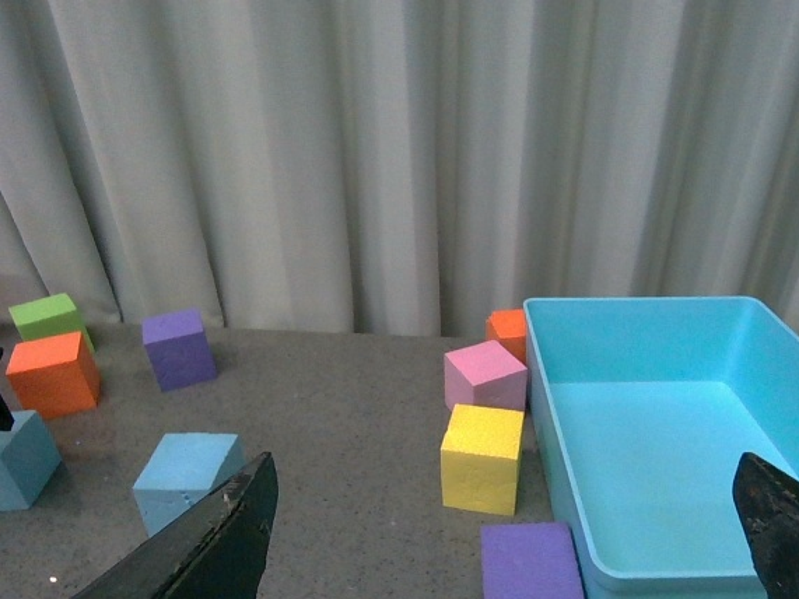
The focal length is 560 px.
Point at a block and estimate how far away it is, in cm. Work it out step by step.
Pixel: (533, 594)
Endpoints: (483, 595), (582, 590)
Size in pixels = √((582 − 483)² + (595 − 590)²) = 99 px
Actual size ≈ 5.9 cm
Distance = focal length × actual size / size in pixels = 560 × 5.9 / 99 = 33.4 cm
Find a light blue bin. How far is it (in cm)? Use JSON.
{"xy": [654, 391], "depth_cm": 60.0}
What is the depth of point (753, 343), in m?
0.56
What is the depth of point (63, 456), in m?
0.51
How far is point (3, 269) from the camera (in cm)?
69.0
